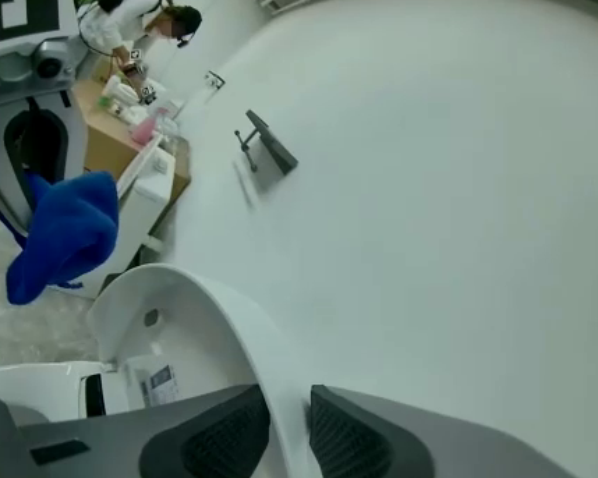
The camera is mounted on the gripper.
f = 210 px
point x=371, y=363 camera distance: 26cm.
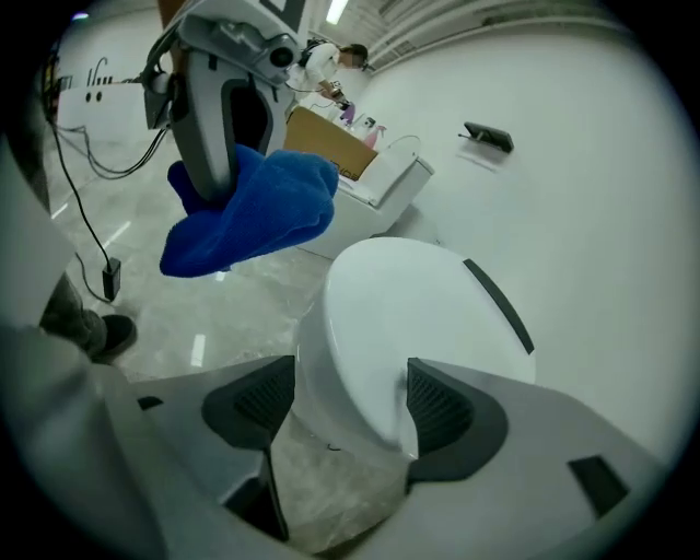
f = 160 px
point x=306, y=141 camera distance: 78cm.
